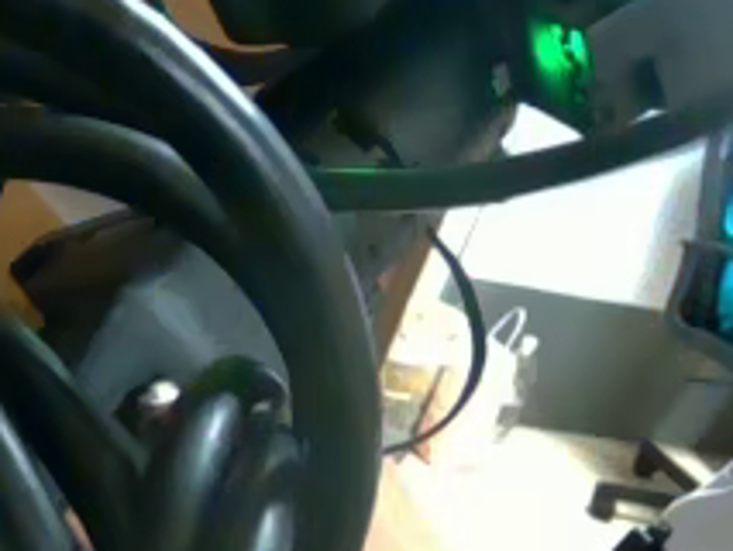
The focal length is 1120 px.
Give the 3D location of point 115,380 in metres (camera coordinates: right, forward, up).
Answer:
(-0.046, 0.201, -0.019)

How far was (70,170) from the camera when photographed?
0.314 ft

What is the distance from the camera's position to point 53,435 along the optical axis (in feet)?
0.319

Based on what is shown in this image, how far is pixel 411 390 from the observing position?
8.830ft

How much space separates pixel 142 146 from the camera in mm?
95

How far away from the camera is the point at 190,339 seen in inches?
8.06

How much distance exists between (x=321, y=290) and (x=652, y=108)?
20.8 centimetres

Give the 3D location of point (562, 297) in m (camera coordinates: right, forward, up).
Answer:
(0.513, 3.101, -0.068)

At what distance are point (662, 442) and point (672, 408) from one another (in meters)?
0.112

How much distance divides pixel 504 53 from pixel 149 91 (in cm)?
21.8

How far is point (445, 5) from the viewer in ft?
0.940

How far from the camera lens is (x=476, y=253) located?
301.7 cm

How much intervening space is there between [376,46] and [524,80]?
41 mm

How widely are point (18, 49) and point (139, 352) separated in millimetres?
116

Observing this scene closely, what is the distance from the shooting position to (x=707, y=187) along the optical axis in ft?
9.539

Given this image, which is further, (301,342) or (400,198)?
(400,198)

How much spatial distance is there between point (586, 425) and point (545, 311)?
16.01 inches

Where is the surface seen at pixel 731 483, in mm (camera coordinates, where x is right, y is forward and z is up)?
(145, 467, -85)

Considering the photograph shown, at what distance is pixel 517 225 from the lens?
300.9cm
